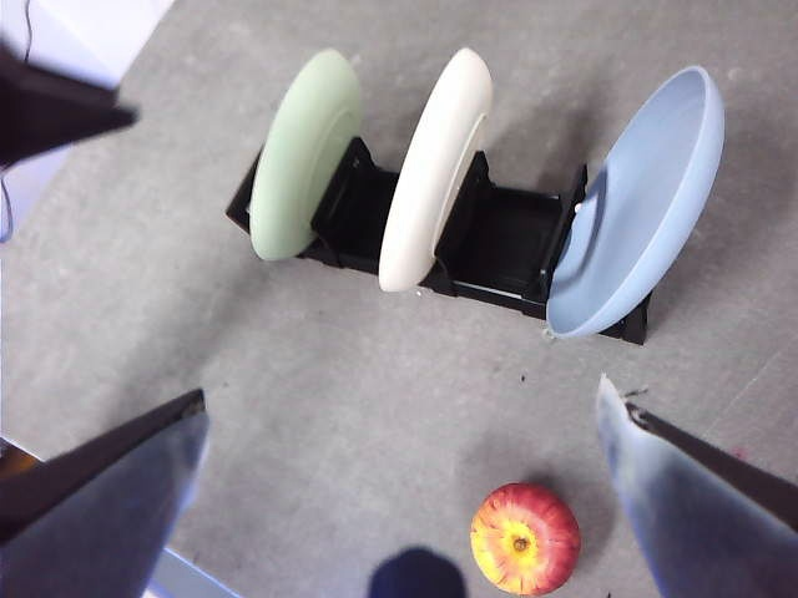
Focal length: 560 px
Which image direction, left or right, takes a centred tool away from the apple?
Left.
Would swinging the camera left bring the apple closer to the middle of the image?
No.
